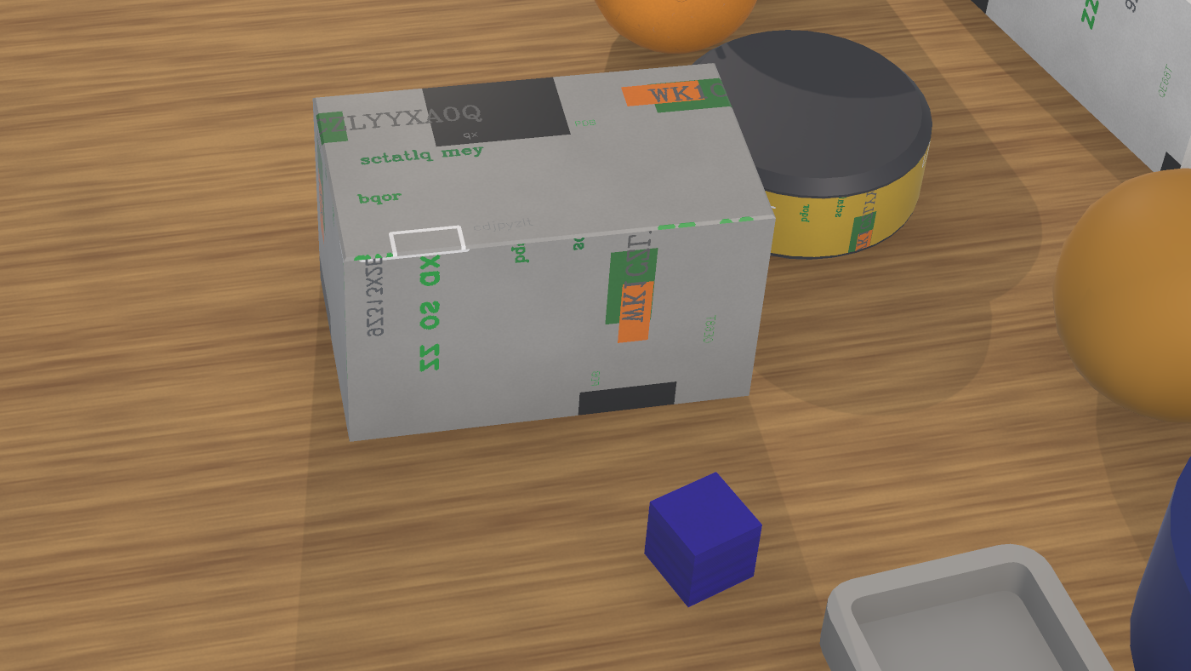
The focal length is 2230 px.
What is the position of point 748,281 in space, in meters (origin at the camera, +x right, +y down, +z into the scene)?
(0.044, -0.016, 0.648)

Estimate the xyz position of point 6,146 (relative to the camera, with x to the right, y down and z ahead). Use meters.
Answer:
(-0.197, -0.063, 0.748)

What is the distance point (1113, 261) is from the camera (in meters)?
0.649

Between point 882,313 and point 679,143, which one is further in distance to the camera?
point 882,313

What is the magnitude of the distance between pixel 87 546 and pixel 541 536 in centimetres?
12.8

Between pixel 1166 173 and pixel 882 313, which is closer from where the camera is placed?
pixel 1166 173

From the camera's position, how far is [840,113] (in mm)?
729

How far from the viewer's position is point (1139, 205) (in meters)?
0.655

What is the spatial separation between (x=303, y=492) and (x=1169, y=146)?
320 mm

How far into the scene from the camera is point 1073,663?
0.606 metres

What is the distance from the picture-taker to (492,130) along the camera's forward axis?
0.652 m

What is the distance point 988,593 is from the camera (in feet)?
2.070

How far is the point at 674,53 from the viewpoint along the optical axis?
79.4cm

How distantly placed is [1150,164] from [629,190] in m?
0.227

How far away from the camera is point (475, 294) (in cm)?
62.9

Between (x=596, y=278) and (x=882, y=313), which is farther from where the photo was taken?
(x=882, y=313)

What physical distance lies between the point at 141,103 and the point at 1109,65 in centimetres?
33.4
